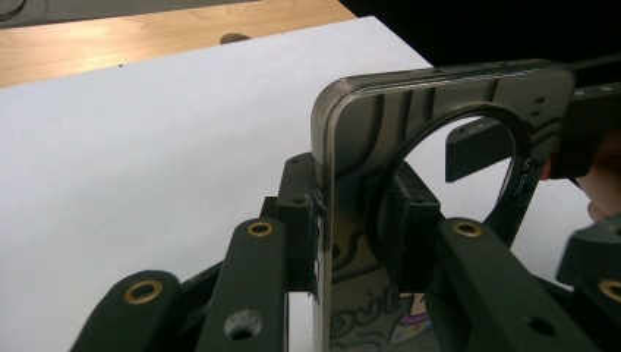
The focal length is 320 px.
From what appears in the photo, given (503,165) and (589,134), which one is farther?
(503,165)

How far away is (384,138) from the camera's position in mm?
80

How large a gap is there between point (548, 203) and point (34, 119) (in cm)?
52.2

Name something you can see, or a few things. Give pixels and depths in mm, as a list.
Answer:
- phone case [359,138]: 78 mm

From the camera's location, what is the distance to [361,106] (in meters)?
0.07

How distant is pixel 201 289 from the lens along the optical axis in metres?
0.07

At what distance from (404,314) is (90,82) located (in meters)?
0.31

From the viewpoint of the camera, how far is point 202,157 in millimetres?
268

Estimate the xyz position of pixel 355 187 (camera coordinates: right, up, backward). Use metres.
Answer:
(0.012, -0.003, -0.083)

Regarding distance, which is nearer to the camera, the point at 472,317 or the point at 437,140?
the point at 472,317

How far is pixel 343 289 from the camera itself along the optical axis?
0.10m

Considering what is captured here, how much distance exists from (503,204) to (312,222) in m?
0.07

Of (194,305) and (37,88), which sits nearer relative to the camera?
(194,305)

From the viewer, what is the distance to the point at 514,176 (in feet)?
0.33

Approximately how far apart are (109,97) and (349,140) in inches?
10.81

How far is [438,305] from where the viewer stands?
0.07 meters

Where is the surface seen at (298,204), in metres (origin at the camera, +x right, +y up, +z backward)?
(-0.003, -0.007, -0.080)

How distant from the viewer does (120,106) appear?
0.27m
